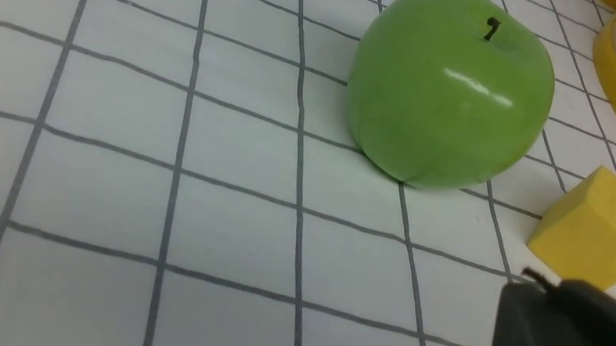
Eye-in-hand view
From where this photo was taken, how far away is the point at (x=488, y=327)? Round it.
Somewhere near 27 centimetres.
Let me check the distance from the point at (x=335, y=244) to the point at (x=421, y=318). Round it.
Somewhere around 4 centimetres.
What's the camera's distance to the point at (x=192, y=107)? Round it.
Roughly 26 centimetres from the viewpoint.
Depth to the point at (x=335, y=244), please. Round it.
The depth is 26 centimetres.
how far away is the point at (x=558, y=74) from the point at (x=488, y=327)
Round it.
Around 21 centimetres.
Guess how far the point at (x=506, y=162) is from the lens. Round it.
I'd estimate 28 centimetres.
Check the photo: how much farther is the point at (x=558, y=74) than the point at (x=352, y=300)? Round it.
It's 18 centimetres deeper.
